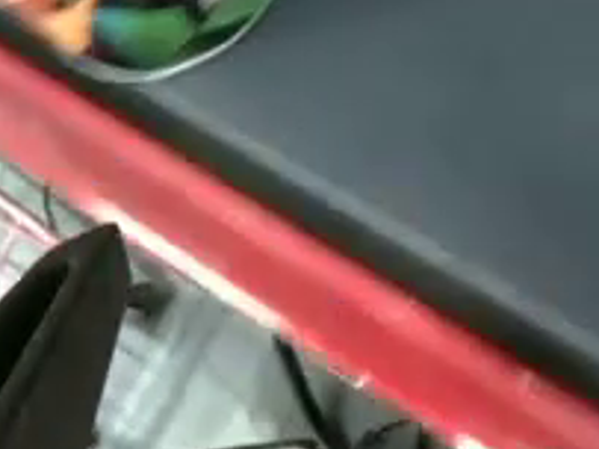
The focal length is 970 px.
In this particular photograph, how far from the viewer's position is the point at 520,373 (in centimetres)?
19.0

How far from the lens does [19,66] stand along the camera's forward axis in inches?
9.88

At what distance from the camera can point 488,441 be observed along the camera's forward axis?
189mm

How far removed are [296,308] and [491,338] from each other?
1.70 inches

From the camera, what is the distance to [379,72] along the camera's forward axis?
0.217 m

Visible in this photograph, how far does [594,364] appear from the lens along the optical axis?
0.183 meters

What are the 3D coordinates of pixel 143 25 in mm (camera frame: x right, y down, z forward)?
(-32, -41, 214)

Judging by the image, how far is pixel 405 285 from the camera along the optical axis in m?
0.204

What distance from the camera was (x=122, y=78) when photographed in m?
0.235

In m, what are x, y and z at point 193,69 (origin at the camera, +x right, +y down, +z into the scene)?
(-0.023, -0.035, 0.233)

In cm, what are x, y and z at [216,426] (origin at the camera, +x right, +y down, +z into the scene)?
(-9.3, 24.4, 116.1)

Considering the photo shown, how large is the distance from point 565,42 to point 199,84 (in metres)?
0.083

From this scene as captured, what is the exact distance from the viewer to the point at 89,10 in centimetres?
20.6

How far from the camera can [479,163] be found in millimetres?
203
